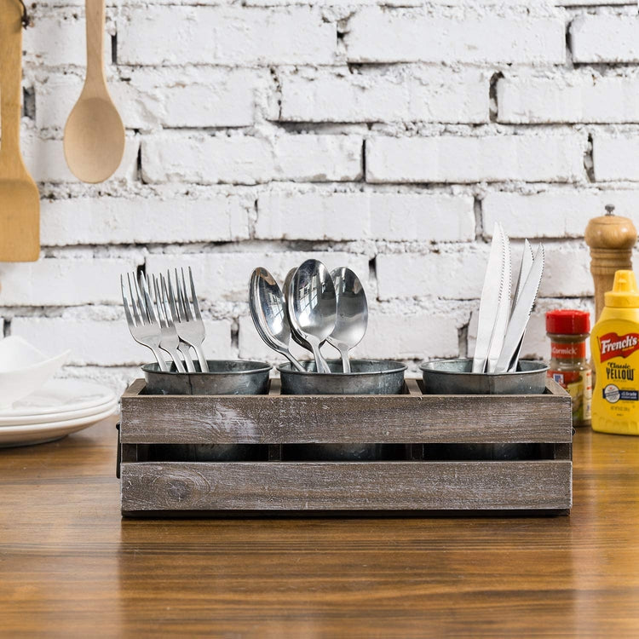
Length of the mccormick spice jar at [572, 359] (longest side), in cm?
Approximately 11.8 centimeters.
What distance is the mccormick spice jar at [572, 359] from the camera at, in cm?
Approximately 124.9 centimeters.
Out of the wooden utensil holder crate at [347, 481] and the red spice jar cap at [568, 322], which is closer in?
The wooden utensil holder crate.
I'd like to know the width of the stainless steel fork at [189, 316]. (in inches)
Approximately 0.9 inches.
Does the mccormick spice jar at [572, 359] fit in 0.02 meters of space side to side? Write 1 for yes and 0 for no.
0
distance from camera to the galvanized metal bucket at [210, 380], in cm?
Approximately 96.0 centimeters.
